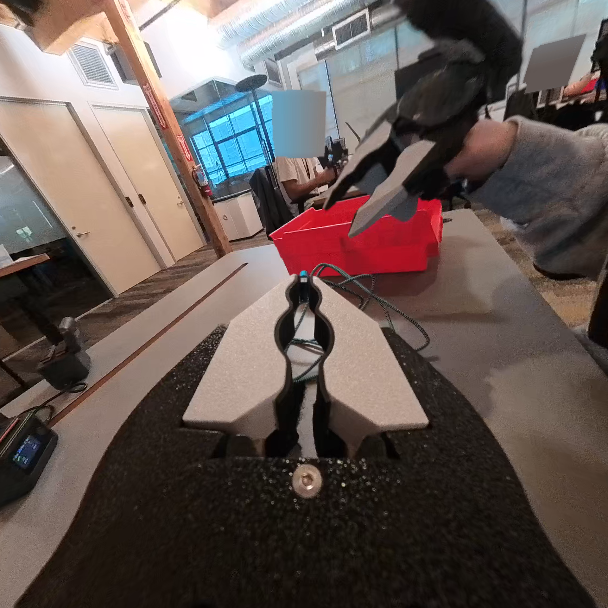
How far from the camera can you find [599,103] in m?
2.372

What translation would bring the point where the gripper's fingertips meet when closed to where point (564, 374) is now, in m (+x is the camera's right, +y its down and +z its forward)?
(0.213, 0.073, 0.057)

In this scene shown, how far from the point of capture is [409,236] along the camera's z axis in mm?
391

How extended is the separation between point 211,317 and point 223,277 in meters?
0.225

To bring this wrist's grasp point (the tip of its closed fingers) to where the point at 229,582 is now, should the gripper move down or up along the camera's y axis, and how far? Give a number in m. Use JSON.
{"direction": "down", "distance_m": 0.057}

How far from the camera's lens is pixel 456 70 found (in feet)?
0.706

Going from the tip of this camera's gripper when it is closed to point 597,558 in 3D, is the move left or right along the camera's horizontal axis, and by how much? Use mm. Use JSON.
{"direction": "right", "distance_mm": 144}

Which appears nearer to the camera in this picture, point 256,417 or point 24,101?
point 256,417

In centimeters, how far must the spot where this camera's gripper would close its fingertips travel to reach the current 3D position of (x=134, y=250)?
474.0

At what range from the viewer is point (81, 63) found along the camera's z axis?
3.447m

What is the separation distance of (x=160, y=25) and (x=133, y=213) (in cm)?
273.2

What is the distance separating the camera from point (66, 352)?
1.329ft

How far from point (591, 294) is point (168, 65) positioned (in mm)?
5804

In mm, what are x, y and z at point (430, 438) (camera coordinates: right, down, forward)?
(30, 32, 61)

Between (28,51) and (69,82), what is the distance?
38.6 centimetres

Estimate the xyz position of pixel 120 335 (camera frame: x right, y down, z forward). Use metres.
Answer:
(-0.390, 0.066, 0.542)

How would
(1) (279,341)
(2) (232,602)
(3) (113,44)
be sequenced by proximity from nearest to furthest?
(2) (232,602), (1) (279,341), (3) (113,44)

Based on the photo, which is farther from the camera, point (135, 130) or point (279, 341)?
point (135, 130)

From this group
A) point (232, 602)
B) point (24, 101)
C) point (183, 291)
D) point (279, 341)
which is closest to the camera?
point (232, 602)

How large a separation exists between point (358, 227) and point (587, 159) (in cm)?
19.8

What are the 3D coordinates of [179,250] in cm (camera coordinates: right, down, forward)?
(-231.4, -100.5, 474.9)

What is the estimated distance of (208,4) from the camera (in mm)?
3862

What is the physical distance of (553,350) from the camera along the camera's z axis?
232 mm

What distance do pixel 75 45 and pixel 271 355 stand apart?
222.05 inches

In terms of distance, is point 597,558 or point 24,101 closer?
point 597,558

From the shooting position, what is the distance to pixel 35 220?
9.741 feet

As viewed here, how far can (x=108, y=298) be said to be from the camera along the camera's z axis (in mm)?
3619
